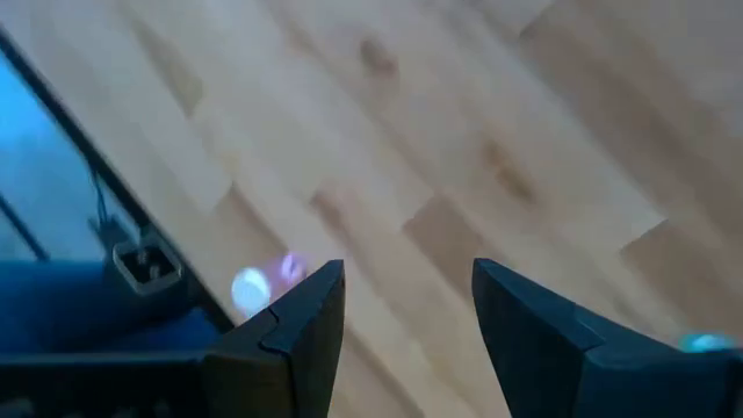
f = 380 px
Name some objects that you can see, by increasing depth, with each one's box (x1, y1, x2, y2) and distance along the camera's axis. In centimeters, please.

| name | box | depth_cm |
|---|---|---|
| teal object | [680, 333, 736, 353] | 23.2 |
| black power outlet box | [111, 233, 183, 296] | 31.8 |

